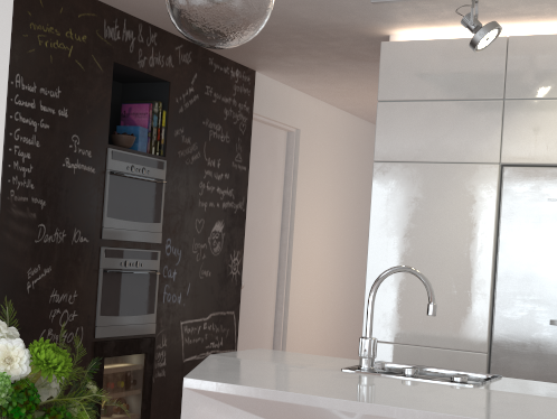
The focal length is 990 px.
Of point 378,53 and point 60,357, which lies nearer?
point 60,357

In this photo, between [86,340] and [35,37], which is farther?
[86,340]

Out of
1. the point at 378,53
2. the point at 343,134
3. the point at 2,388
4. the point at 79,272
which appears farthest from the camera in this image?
the point at 343,134

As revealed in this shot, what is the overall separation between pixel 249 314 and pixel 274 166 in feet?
3.53

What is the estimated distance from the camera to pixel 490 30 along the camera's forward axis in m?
4.23

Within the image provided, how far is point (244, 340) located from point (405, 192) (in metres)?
2.13

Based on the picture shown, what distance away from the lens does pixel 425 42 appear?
16.7 ft

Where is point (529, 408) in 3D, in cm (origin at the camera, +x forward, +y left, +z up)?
(315, -78, -62)

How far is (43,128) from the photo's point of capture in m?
4.50

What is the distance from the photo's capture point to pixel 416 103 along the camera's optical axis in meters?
5.10

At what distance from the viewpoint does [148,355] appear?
5398 mm

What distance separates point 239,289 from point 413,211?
1.74m

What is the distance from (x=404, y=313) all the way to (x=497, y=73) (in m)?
1.26

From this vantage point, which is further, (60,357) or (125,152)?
(125,152)

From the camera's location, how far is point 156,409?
5.53 m

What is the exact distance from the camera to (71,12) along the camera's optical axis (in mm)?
4666

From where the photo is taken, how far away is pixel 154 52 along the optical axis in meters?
5.37

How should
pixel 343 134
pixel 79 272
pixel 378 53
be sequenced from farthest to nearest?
1. pixel 343 134
2. pixel 378 53
3. pixel 79 272

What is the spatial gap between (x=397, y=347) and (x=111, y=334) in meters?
1.46

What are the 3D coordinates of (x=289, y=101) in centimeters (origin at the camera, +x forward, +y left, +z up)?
(707, -7, 76)

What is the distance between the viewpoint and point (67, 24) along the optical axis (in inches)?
183

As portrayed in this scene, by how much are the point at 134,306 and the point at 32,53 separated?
1.53 meters

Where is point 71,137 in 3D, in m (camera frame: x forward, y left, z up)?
(4.70, 0.99, 0.35)
